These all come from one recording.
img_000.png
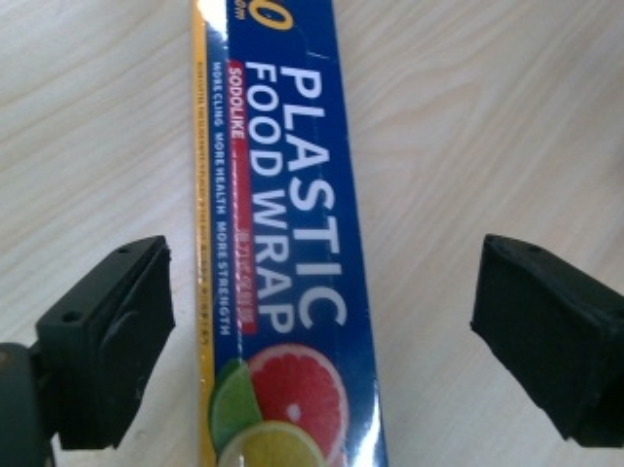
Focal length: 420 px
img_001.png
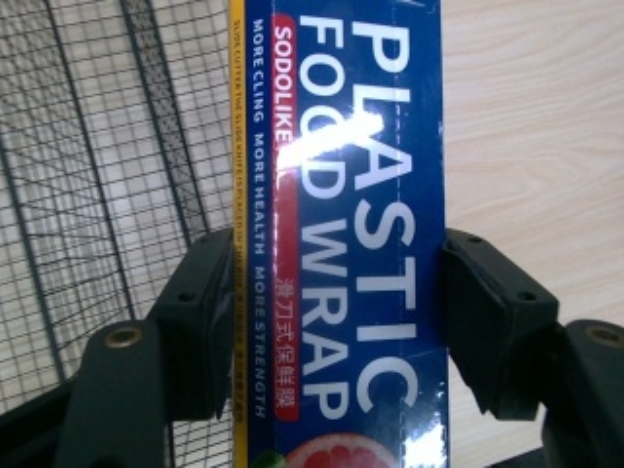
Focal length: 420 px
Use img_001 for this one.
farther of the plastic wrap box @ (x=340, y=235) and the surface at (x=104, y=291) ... The surface at (x=104, y=291).
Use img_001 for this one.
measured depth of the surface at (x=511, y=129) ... 39.6cm.
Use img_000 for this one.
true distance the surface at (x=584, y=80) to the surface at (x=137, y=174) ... 24.9cm.
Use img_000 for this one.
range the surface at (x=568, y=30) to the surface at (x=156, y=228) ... 26.1cm.
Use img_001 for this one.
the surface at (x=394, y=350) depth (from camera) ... 9.1cm.
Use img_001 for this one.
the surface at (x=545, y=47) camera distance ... 40.3cm.
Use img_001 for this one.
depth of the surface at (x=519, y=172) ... 39.7cm.
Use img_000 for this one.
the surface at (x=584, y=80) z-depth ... 25.1cm.
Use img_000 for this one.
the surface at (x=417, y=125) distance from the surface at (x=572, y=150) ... 8.9cm.
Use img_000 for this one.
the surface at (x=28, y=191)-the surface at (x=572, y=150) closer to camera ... The surface at (x=28, y=191).
